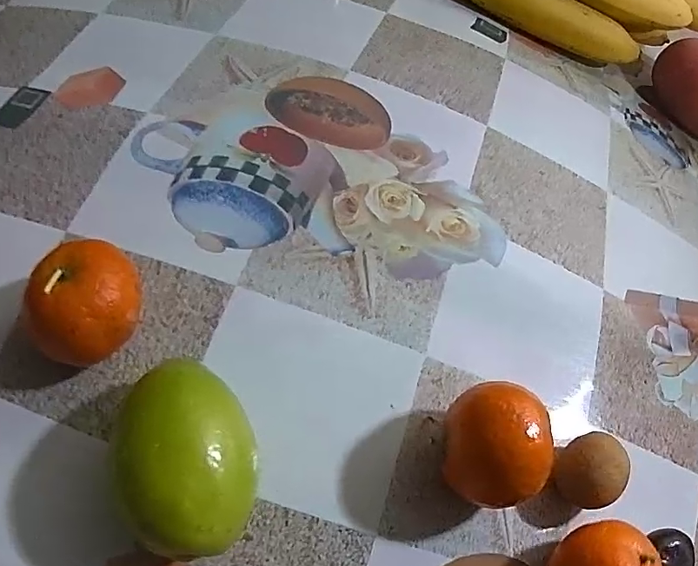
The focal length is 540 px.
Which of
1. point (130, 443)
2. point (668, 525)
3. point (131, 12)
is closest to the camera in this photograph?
point (130, 443)

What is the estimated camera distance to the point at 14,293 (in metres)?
0.157

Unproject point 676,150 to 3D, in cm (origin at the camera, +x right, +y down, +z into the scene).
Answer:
(19.6, -9.6, 28.1)

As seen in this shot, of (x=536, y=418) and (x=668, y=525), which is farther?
(x=668, y=525)

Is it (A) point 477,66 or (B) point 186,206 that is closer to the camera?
(B) point 186,206

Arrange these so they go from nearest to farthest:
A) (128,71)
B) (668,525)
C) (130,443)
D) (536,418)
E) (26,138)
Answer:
(130,443) < (536,418) < (668,525) < (26,138) < (128,71)

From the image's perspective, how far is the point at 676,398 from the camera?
7.63 inches

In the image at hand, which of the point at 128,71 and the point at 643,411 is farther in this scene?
the point at 128,71

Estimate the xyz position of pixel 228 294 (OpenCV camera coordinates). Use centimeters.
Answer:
(-3.9, 0.3, 17.2)

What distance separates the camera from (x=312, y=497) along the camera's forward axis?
5.73 inches

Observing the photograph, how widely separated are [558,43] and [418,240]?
0.195 m

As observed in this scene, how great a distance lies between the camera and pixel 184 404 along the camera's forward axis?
11.9cm

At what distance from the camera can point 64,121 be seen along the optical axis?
7.68 inches

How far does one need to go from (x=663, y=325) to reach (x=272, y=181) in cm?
17.6

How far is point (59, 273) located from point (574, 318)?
180mm

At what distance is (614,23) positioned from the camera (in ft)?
0.922

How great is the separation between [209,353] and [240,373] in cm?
1.2

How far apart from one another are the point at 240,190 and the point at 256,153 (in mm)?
20

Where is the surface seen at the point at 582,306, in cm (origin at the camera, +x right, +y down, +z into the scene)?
(9.4, 0.6, 20.2)

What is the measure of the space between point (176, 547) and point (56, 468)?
0.054 metres

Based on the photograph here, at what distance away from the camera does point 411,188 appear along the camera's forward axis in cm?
20.9

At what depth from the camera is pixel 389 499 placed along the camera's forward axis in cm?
15.0

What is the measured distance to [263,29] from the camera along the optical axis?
0.791 feet
